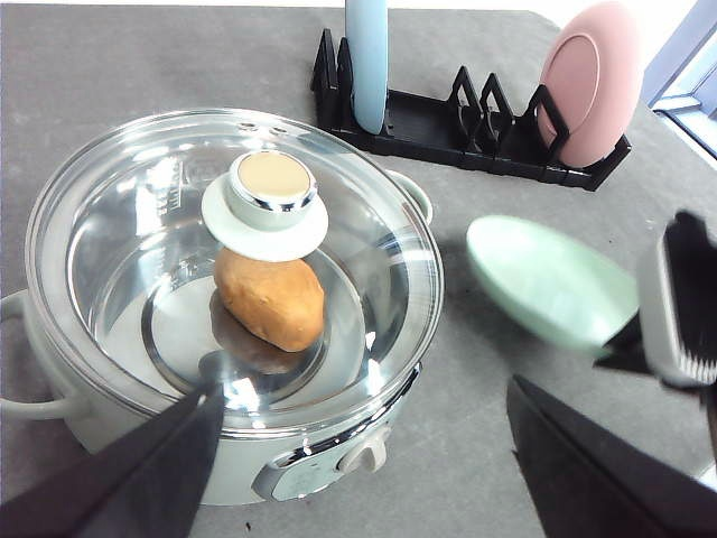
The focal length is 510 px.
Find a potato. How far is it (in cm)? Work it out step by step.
Pixel: (275, 299)
Opposite edges: (219, 294), (322, 310)
Size in pixels = √((322 - 219)² + (310 - 294)²) = 104 px
Physical size ≈ 7.5 cm
Distance from the camera = focal length × physical size / size in pixels = 510 × 7.5 / 104 = 36.8 cm
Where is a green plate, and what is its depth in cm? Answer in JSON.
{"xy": [553, 285], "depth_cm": 48.3}
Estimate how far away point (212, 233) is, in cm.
27.5
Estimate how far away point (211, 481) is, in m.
0.28
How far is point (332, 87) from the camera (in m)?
0.58
